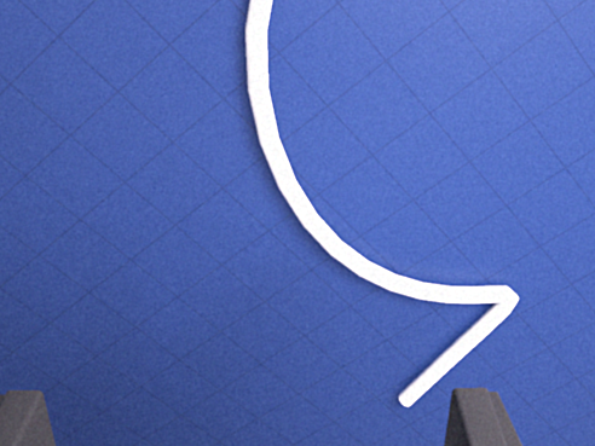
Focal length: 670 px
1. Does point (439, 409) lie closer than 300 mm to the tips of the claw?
yep
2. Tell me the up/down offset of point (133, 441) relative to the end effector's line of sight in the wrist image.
down 133 mm
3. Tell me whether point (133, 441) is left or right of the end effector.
left
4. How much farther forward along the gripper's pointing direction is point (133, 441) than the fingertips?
approx. 115 mm
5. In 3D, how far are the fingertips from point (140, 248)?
approx. 122 mm
